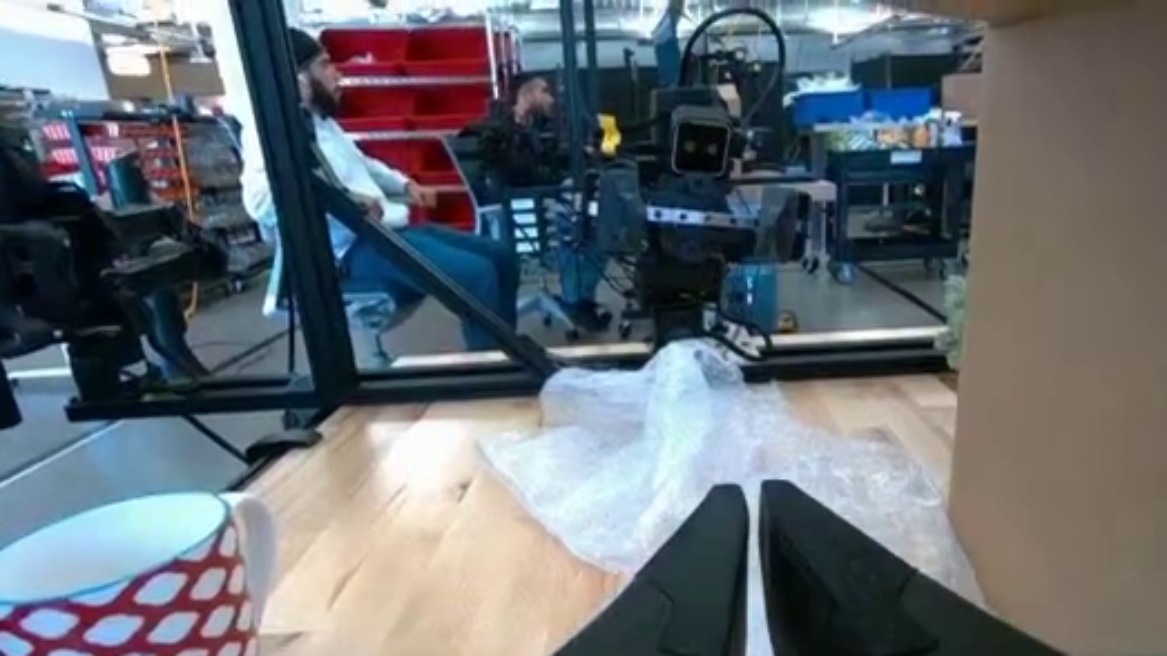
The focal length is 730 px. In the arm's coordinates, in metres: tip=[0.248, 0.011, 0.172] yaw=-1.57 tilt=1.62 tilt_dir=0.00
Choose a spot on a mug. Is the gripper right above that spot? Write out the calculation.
Mug: at (121, 599)
Where the gripper would land: below the picture
Gap right in the picture ≈ -0.219 m
Gap up in the picture ≈ 0.123 m
Picture right, in the arm's axes = (cos(yaw), sin(yaw)) = (cos(-1.57), sin(-1.57)) = (0.001, -1.000)
Picture up, in the arm's axes = (-sin(yaw), cos(yaw)) = (1.000, 0.001)
Move = gap right × picture right + gap up × picture up = -0.219 × (0.001, -1.000) + 0.123 × (1.000, 0.001) = (0.123, 0.219) m
New position = tip + move = (0.248, 0.011) + (0.123, 0.219) = (0.371, 0.230) m
Distance to move = √(0.123² + 0.219²) = 0.251 m
Lined up (within 0.02 m)? 0.251 ≥ 0.02, so no
